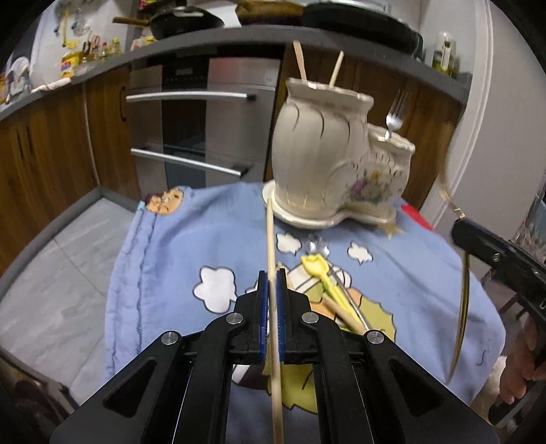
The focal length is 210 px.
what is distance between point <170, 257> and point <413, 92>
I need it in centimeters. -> 53.2
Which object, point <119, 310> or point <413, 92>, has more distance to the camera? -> point <413, 92>
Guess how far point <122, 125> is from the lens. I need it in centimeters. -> 62.1
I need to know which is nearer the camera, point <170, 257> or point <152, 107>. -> point <170, 257>
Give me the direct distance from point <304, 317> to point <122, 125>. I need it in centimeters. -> 94.2
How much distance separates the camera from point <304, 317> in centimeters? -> 7.8
